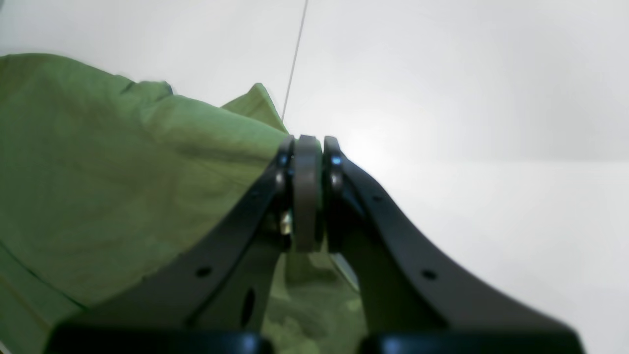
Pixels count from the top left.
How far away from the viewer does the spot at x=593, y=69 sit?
About 187 millimetres from the camera.

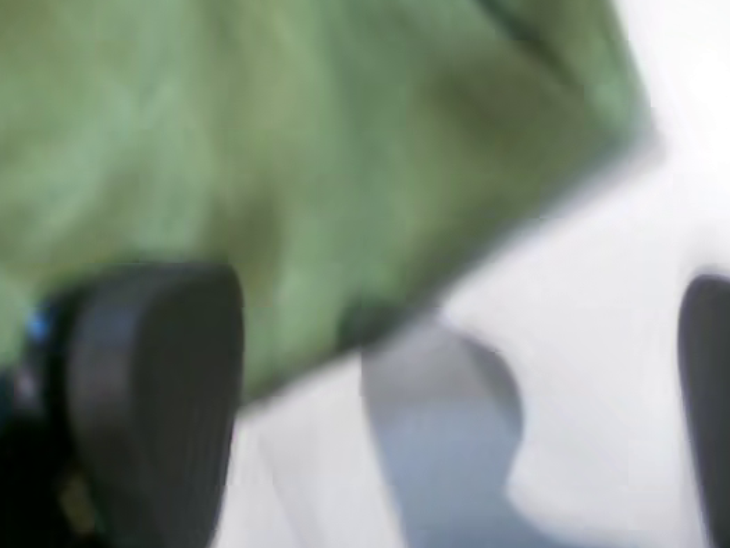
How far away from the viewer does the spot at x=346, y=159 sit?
About 160 millimetres from the camera.

